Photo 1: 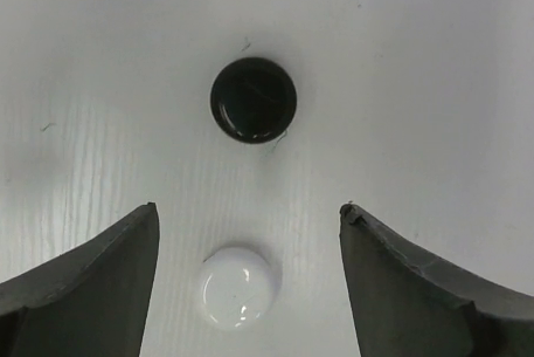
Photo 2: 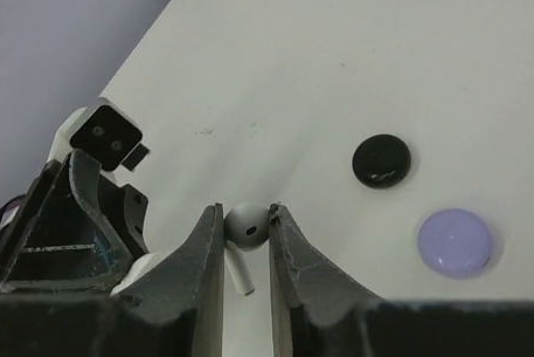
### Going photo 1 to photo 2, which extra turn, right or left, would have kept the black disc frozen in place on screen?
right

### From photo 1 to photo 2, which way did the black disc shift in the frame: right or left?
right

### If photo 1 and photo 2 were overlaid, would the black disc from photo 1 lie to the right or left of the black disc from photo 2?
left

